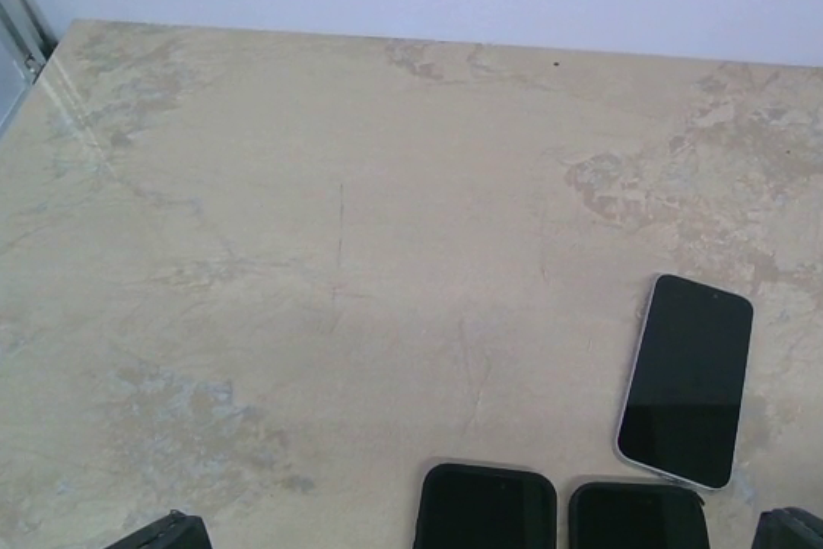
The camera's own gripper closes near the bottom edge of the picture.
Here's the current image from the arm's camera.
Measured against the claw, the black phone case seen at column 449, row 466 lies left.
To be level with the black phone case seen at column 449, row 466, the gripper must still advance 20 cm.
